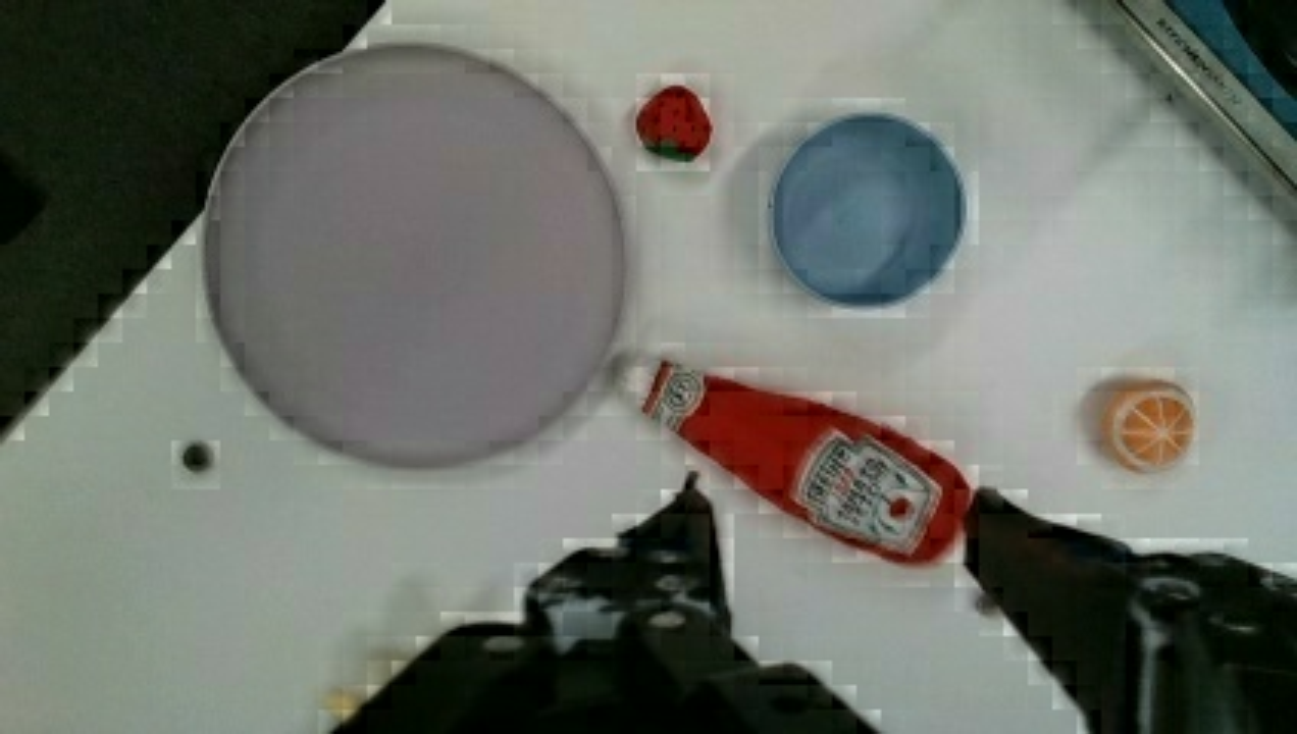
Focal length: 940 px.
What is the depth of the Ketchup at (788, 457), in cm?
52.4
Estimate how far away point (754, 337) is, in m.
0.55
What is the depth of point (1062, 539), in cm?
15.0
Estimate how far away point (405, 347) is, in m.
0.54
